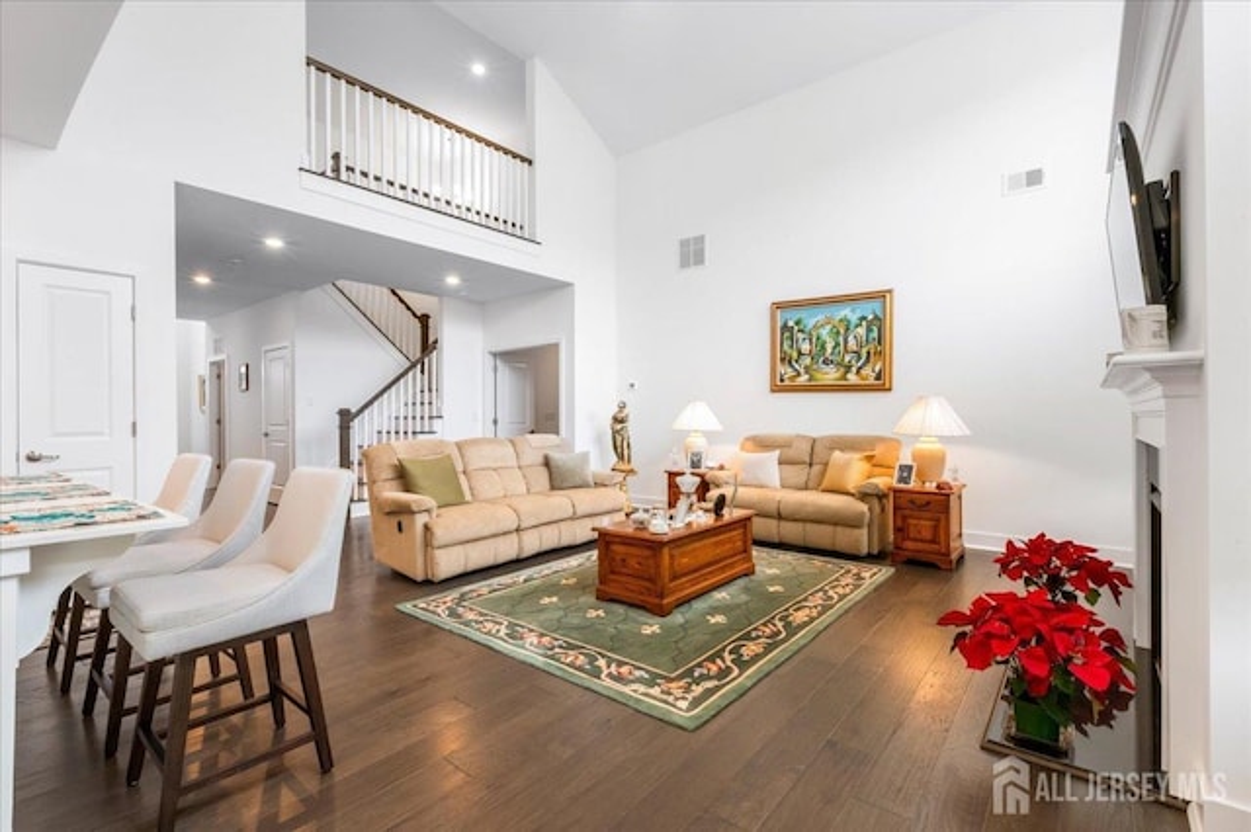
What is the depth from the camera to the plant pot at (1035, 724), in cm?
192.1
